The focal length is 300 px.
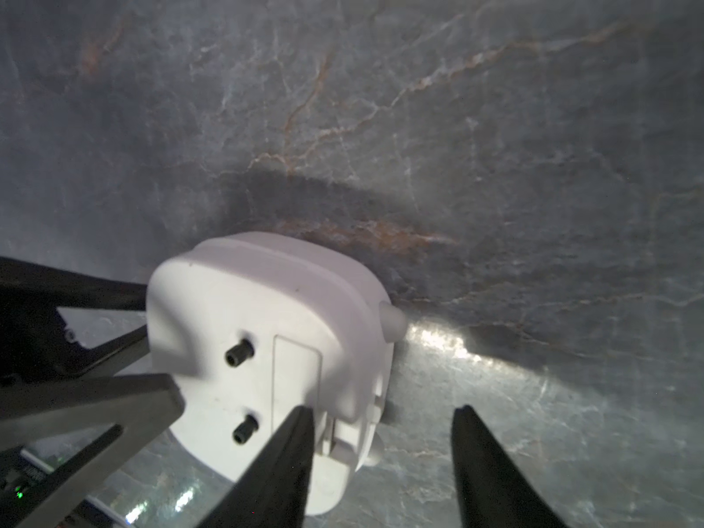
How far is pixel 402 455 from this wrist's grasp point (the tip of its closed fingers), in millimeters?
57

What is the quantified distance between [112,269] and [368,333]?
17.4cm

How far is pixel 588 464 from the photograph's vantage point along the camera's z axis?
104mm

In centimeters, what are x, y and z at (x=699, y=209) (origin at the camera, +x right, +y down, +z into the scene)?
(9.7, -1.4, 7.3)

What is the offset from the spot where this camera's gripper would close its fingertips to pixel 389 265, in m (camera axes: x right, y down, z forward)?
(0.005, -0.048, 0.020)

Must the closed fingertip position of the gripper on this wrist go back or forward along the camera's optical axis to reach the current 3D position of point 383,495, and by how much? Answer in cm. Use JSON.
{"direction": "forward", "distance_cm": 5.5}

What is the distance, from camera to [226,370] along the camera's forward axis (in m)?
0.107

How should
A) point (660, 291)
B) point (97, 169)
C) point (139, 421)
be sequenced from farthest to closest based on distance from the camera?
1. point (97, 169)
2. point (139, 421)
3. point (660, 291)

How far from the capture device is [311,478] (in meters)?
0.106

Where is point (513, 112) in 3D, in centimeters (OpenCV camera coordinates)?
(5.0, -4.3, 8.5)

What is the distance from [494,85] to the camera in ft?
0.280

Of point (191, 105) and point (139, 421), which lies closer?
point (139, 421)

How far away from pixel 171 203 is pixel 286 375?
4.25 inches

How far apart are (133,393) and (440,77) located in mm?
132

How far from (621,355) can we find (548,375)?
0.023 m

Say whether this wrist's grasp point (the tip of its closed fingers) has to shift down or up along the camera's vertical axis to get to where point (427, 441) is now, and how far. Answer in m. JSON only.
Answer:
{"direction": "down", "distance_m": 0.025}

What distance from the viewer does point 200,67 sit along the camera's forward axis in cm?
12.6

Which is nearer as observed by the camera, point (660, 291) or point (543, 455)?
point (660, 291)

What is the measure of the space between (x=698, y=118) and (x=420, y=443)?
0.142m

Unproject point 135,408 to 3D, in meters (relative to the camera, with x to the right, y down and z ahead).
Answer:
(-0.066, 0.041, 0.100)

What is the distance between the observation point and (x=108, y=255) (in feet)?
0.614

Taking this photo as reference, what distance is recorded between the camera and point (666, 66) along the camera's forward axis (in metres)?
0.068

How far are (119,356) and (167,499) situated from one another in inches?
6.47

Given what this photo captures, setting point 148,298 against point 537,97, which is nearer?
point 537,97

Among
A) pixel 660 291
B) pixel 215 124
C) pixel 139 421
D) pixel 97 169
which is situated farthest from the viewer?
pixel 97 169

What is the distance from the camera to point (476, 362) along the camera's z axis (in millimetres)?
112

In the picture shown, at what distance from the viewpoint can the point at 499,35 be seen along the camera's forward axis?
0.268 feet
